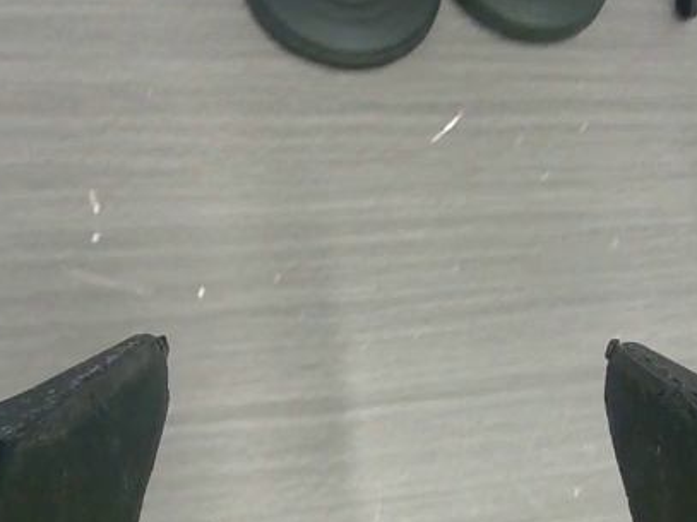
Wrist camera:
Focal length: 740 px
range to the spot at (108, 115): 0.374 m
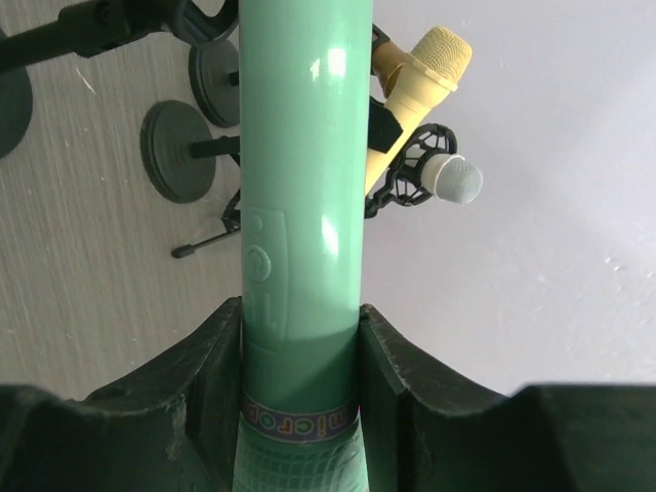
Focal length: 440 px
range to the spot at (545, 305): 0.625 m
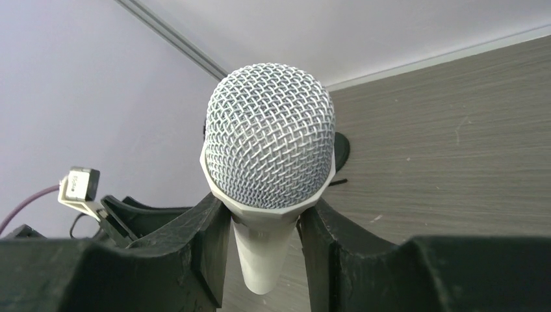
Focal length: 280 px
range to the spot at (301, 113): 0.085 m
